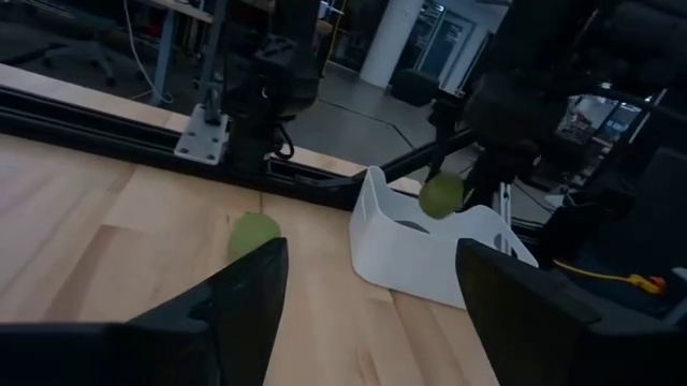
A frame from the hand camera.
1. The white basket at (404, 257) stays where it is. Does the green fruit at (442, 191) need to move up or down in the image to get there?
down
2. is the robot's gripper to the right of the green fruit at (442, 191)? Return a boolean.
false
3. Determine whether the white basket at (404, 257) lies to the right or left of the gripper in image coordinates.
right
